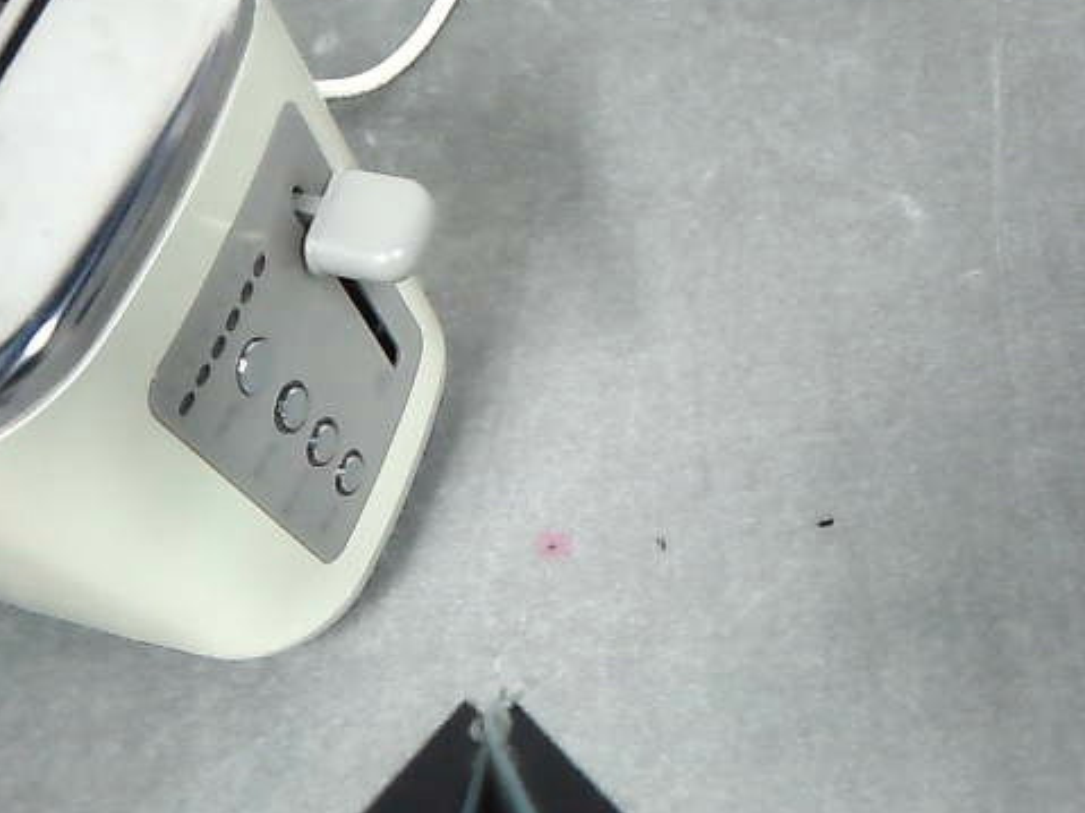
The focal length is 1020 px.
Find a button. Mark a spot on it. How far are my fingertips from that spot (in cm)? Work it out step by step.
Where the fingertips would meet: pixel (506, 721), depth ~ 13.4 cm
Button: pixel (370, 223), depth ~ 24.4 cm
Ahead = object depth - fingertip depth = 24.4 - 13.4 = 11.0 cm
Right of the fingertips ~ -3.3 cm
Down from the fingertips ~ -9.8 cm
Straight-line distance = sqrt(ahead**2 + right**2 + down**2) = sqrt(11.0**2 + (-3.3)**2 + (-9.8)**2) = 15.1 cm
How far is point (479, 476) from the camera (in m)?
0.364
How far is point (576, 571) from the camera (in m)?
0.343
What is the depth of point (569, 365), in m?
0.372
